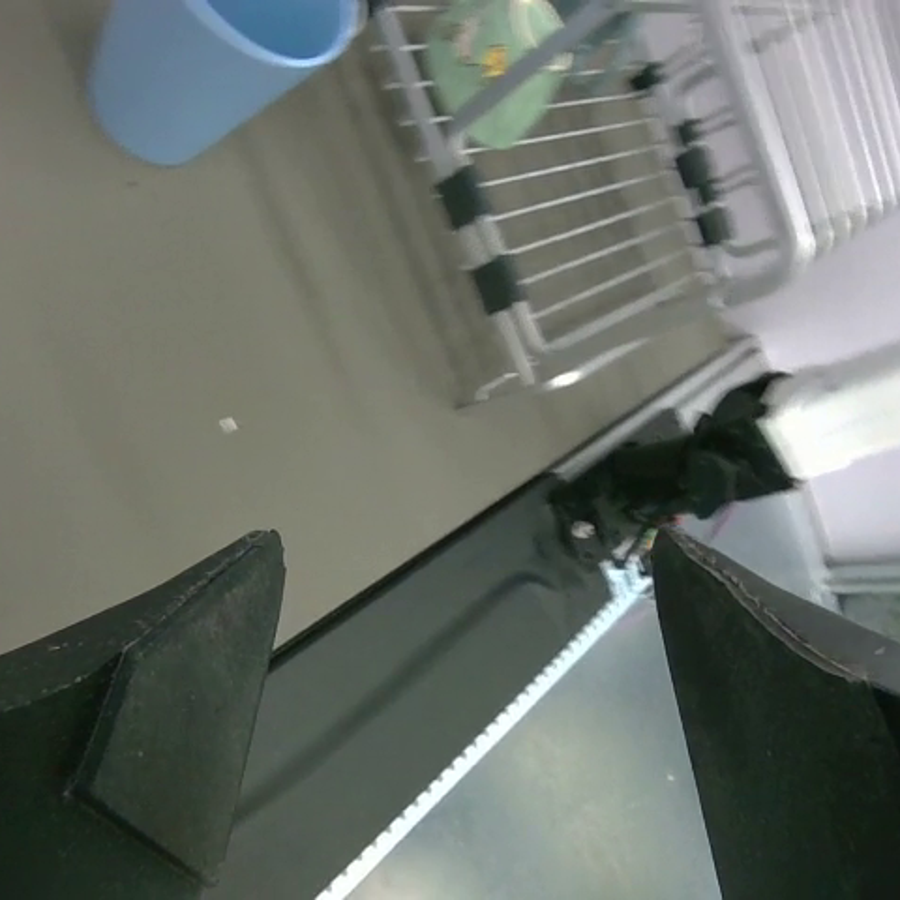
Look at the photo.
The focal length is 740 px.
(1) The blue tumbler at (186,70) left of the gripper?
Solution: yes
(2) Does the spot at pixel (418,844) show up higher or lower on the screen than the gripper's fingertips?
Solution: lower
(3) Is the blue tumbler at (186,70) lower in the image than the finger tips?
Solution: no
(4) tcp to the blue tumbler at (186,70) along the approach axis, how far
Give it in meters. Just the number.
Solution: 0.231
